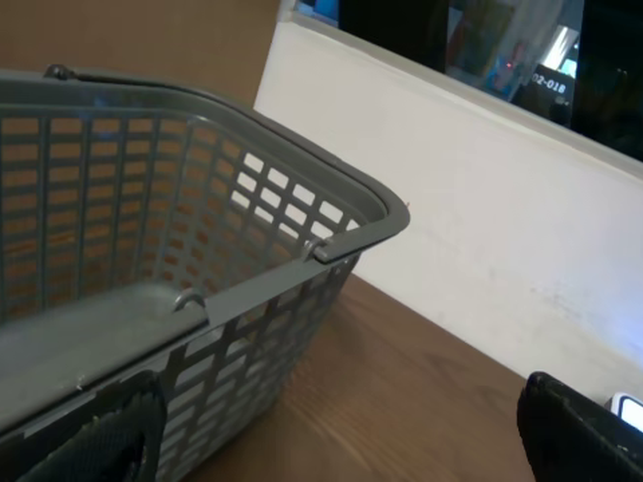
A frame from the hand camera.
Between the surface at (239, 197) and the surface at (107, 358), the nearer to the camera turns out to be the surface at (107, 358).
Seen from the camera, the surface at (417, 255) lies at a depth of 29.6 inches.
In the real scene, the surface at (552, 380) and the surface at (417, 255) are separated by 26.8 inches, point to point.
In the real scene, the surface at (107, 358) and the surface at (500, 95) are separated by 26.7 inches, point to point.
